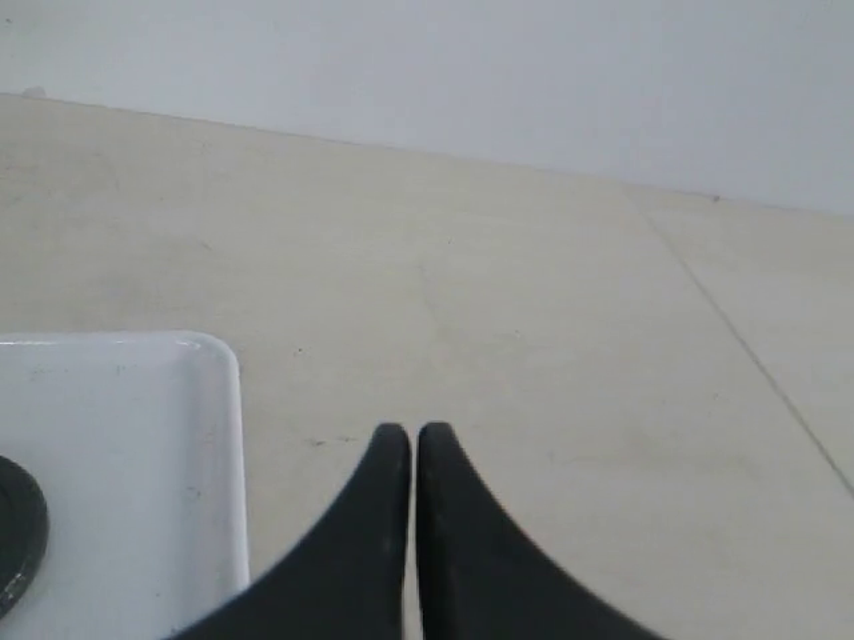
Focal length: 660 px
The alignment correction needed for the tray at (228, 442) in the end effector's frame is 9.7 cm left and 11.6 cm down.
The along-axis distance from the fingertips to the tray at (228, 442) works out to 18.6 cm.
